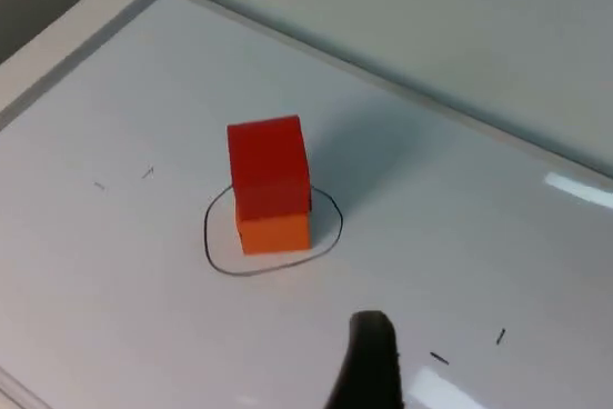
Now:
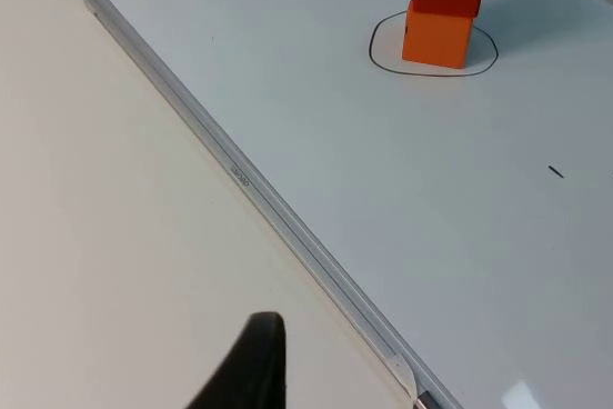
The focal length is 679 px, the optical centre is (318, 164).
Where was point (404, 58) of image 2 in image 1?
[247, 253]
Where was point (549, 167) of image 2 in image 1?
[431, 354]
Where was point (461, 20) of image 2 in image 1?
[295, 217]
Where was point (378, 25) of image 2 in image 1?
[207, 211]
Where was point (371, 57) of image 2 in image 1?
[209, 259]
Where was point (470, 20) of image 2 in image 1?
[305, 214]
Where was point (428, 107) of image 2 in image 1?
[287, 312]
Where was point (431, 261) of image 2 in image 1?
out of view
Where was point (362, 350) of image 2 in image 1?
out of view
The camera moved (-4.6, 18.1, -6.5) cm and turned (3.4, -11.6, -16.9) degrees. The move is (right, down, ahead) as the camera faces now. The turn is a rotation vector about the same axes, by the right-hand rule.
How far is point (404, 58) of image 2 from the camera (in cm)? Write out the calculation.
In image 1: (247, 253)
Lens distortion: small
With the camera's turn undone = (247, 253) rotated by (-3.4, 11.6, 16.9) degrees = (354, 289)
Shift in y = 289 − 58 = 231 px
Pixels from centre = 289 − 164 = 125 px
Depth = (focal length × move down − pixels from centre × move ahead) / shift = (679 × 18.1 − 125 × (-6.5)) / 231 = (12289.9 − (-812.5)) / 231 = 13102.4 / 231 = 56.7 cm
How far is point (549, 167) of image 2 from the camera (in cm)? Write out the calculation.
In image 1: (431, 354)
Lens distortion: small
With the camera's turn undone = (431, 354) rotated by (-3.4, 11.6, 16.9) degrees = (509, 456)
Shift in y = 456 − 167 = 289 px
Pixels from centre = 456 − 164 = 292 px
Depth = (focal length × move down − pixels from centre × move ahead) / shift = (679 × 18.1 − 292 × (-6.5)) / 289 = (12289.9 − (-1898)) / 289 = 14187.9 / 289 = 49.1 cm
